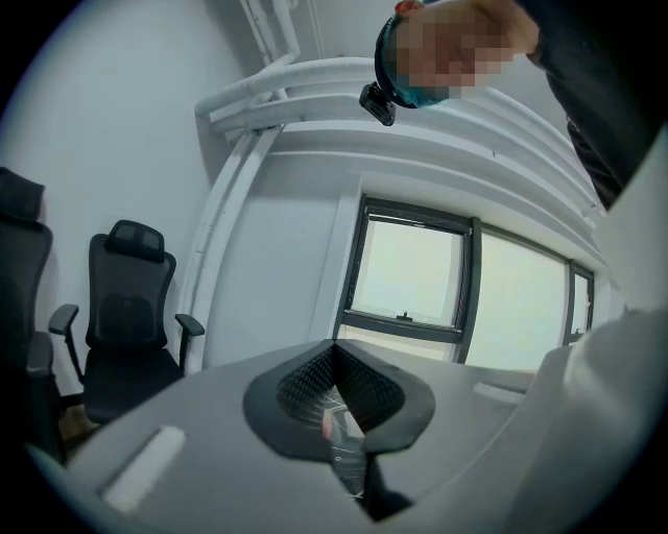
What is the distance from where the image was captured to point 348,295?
1042mm

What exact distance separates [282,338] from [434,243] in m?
1.223

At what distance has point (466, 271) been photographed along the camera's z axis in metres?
0.944

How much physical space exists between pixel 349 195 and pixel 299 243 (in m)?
0.400

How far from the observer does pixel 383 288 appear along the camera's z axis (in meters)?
1.091

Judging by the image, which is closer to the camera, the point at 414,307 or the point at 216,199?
the point at 216,199

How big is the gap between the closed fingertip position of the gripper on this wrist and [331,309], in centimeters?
67.3

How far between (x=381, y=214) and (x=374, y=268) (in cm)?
41.0

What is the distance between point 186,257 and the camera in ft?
2.987

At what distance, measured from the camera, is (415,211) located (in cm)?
108.5

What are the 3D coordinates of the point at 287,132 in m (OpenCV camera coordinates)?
(-0.328, -0.940, 0.914)

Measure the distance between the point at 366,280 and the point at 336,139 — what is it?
3.357 ft

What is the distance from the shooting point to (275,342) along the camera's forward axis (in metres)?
0.796

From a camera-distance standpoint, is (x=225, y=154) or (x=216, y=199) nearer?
(x=216, y=199)

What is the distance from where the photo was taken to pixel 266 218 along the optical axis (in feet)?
3.110

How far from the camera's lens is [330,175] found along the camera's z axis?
932 millimetres

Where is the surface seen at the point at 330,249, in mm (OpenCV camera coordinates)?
(-15, -72, 817)

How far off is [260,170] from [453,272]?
5.475 feet

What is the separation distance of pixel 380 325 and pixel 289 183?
1137 mm

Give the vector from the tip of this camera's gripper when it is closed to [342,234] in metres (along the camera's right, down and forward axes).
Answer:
(0.043, -0.210, 0.714)

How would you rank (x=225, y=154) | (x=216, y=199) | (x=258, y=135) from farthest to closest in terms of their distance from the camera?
1. (x=225, y=154)
2. (x=258, y=135)
3. (x=216, y=199)

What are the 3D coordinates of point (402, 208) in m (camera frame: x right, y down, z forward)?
(0.527, -0.425, 1.108)

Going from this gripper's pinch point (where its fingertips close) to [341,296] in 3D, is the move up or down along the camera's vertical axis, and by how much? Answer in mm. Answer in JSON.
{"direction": "down", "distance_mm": 166}

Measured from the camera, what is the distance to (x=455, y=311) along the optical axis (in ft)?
3.149

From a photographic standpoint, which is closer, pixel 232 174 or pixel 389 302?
pixel 232 174

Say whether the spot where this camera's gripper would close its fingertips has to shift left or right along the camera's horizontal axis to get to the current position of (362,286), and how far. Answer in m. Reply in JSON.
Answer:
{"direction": "right", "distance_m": 0.204}

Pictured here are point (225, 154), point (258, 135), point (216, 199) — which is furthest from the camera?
point (225, 154)
